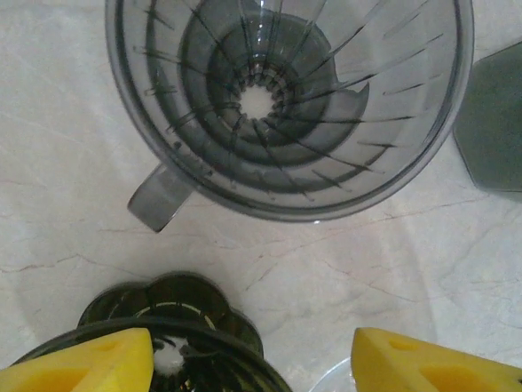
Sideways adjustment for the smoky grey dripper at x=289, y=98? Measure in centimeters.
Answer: right by 1.9 centimeters
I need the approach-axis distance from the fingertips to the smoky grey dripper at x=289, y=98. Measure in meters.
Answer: 0.107 meters
